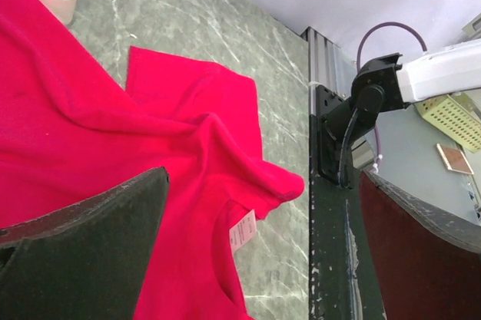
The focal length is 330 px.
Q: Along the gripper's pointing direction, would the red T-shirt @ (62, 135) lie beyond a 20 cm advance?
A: Nope.
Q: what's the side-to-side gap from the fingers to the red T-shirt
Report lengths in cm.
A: 17.8 cm left.
